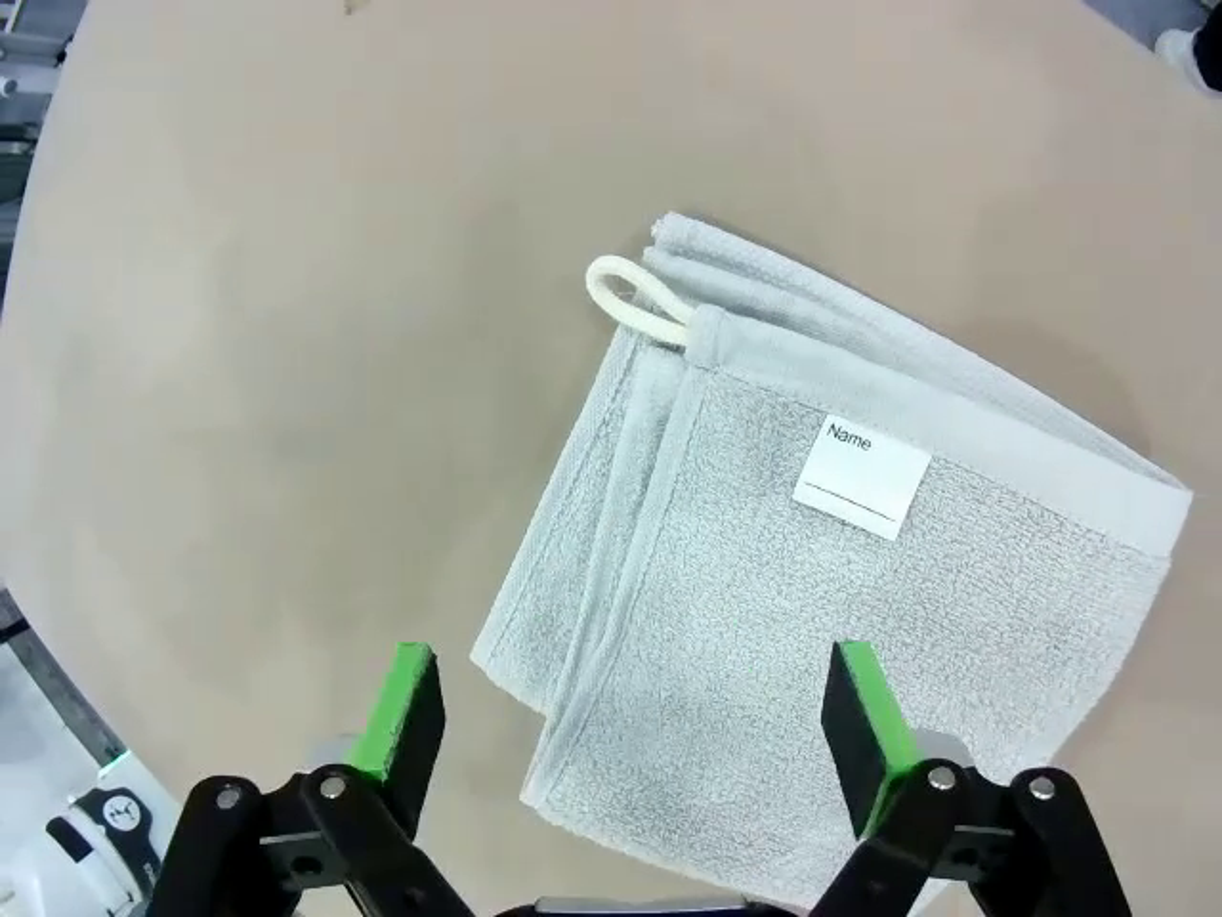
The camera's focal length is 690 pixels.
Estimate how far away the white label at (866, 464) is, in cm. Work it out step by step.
Real span: about 2.7 cm
Endpoints: (843, 518), (879, 434)
Span in the image = sqrt((879 - 843)^2 + (518 - 434)^2) = 91 px
Distance from the camera = focal length * real span / span in the image = 690 * 2.7 / 91 = 20.5 cm
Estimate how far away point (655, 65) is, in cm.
18.8
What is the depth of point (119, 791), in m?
0.468
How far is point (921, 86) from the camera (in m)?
0.165
